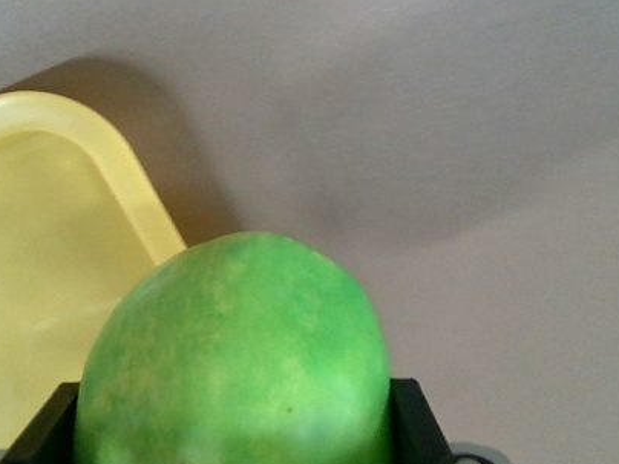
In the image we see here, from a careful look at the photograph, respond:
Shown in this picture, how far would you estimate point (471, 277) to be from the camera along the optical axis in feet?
0.944

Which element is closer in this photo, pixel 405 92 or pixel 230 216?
pixel 405 92

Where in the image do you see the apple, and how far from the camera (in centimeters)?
(232, 388), 12.3 centimeters

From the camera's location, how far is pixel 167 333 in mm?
131

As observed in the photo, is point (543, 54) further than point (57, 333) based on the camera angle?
No

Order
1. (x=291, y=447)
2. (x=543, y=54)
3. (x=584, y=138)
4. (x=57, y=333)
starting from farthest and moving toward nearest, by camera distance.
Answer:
(x=57, y=333), (x=584, y=138), (x=543, y=54), (x=291, y=447)

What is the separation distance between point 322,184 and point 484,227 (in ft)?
0.256

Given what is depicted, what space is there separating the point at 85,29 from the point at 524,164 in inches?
7.43

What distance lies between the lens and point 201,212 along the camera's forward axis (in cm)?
25.7

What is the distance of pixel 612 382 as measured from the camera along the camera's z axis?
0.330m

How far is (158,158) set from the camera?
0.797ft

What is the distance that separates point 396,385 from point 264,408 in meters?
0.040

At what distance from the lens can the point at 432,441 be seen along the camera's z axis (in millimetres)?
126

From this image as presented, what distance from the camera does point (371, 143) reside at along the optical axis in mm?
247

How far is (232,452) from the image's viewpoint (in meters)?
0.121

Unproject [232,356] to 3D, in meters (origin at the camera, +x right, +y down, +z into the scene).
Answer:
(-0.016, 0.026, 0.126)

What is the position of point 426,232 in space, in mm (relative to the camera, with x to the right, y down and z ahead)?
(53, 0, 272)

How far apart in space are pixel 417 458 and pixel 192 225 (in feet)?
0.529
